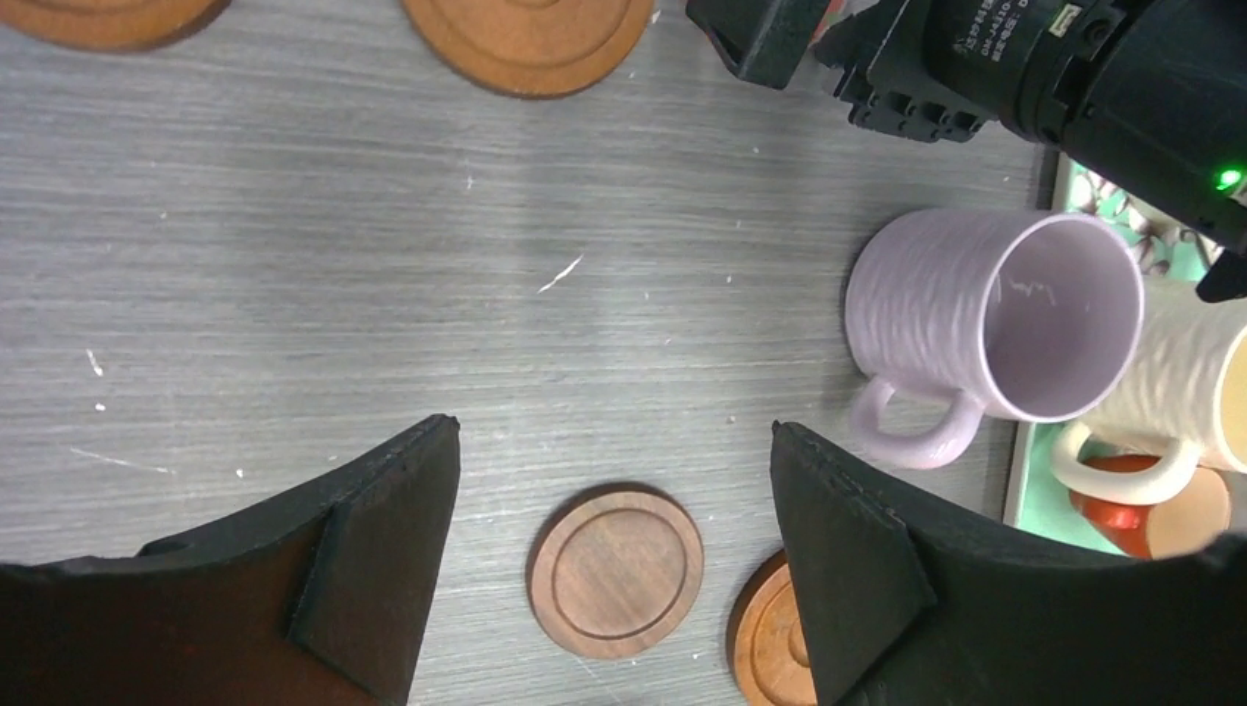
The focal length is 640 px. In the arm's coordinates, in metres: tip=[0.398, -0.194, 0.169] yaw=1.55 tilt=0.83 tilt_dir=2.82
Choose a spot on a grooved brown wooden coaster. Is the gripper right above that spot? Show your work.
Grooved brown wooden coaster: at (768, 658)
Spot straight below the gripper: (519, 367)
Error right in the picture: about 0.131 m
Error up in the picture: about -0.163 m
Picture right, in the arm's axes = (cos(yaw), sin(yaw)) = (cos(1.55), sin(1.55)) = (0.021, 1.000)
Picture up, in the arm's axes = (-sin(yaw), cos(yaw)) = (-1.000, 0.021)
Move = error right * picture right + error up * picture up = 0.131 * (0.021, 1.000) + (-0.163) * (-1.000, 0.021) = (0.166, 0.128) m
Goal = tip + move = (0.398, -0.194) + (0.166, 0.128) = (0.564, -0.066) m
Length of the move = sqrt(0.166^2 + 0.128^2) = 0.210 m
Lined up (within 0.02 m)? 0.210 >= 0.02, so no
